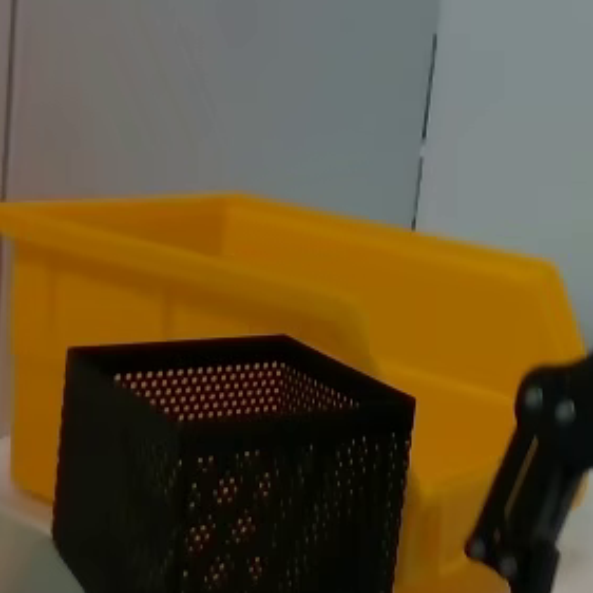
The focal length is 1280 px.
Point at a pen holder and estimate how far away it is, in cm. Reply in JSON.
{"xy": [231, 490], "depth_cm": 31.5}
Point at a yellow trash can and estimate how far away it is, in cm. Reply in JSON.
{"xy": [442, 317], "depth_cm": 55.3}
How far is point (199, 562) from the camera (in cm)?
31.4
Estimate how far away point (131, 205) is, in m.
0.562
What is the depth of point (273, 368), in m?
0.401
